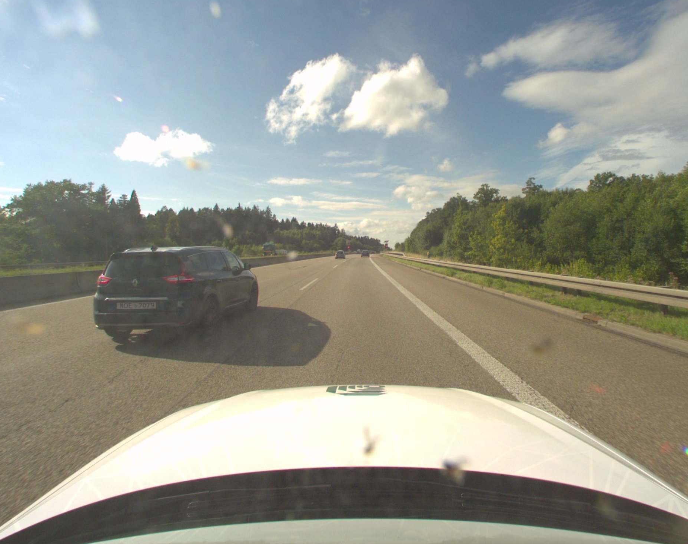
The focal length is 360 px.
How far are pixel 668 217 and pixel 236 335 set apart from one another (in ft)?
150

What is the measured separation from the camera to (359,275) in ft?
70.2

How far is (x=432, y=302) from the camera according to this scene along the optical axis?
400 inches

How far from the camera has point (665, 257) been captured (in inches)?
1397

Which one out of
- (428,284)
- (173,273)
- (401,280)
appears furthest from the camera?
(401,280)

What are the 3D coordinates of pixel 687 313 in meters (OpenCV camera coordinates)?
(6.34, 0.74, 6.57)

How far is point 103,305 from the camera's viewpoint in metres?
4.28

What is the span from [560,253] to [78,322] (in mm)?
49760

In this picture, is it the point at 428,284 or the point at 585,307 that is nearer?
the point at 585,307

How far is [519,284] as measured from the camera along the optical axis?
37.6 ft

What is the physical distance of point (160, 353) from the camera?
4.62 m

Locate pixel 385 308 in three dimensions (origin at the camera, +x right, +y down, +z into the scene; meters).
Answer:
(1.08, 0.91, 9.27)

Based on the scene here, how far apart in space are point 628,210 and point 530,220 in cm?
1858

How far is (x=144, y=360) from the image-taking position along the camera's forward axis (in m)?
4.69

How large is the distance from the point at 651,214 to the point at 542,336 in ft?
144

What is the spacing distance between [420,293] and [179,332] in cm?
846

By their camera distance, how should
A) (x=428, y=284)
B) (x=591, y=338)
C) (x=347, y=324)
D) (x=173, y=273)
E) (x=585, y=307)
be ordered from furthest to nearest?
(x=428, y=284)
(x=585, y=307)
(x=347, y=324)
(x=591, y=338)
(x=173, y=273)

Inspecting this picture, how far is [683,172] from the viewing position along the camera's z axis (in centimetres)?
4295

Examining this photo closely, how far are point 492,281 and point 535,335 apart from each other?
8.14m

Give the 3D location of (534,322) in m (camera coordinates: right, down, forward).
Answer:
(3.89, 1.00, 7.34)

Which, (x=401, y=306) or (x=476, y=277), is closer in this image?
(x=401, y=306)

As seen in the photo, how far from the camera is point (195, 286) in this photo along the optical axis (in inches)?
236

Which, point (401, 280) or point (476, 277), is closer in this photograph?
point (476, 277)
